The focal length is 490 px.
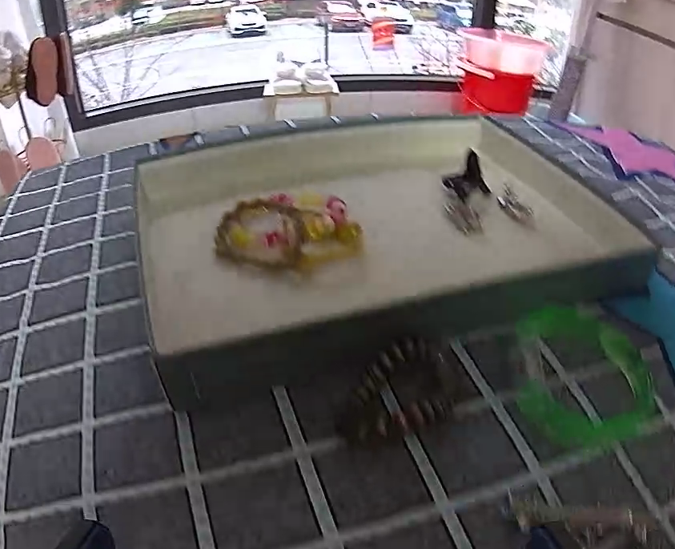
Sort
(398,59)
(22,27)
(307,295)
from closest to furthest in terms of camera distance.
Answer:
(307,295) < (22,27) < (398,59)

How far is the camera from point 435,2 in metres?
1.901

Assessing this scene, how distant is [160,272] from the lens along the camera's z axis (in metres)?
0.270

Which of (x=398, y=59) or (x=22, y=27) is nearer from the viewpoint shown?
(x=22, y=27)

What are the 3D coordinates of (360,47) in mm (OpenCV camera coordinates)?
(104, -985, 1971)

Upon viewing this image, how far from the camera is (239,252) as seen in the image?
27.2 cm

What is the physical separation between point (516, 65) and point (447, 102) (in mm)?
403

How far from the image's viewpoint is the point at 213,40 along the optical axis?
1829mm

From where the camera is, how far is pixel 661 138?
160.2cm

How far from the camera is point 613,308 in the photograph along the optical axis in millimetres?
258

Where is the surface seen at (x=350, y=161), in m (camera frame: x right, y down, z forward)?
(0.010, -0.088, 0.378)

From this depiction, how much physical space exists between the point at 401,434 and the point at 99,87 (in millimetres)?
2086

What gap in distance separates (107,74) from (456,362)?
2049 millimetres

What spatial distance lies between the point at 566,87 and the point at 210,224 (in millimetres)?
2143

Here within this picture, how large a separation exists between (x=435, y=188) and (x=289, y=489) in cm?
25.1

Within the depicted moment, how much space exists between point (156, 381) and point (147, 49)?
1972 mm

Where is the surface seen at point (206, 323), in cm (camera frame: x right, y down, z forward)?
(-6.3, 2.3, 23.4)

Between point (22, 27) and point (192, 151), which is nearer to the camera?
point (192, 151)

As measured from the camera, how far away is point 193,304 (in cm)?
24.7

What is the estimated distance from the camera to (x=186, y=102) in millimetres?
1881

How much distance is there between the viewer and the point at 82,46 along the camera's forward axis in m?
1.673

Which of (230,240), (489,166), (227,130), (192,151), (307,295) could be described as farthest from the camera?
(227,130)

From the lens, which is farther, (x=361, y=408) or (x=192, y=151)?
(x=192, y=151)
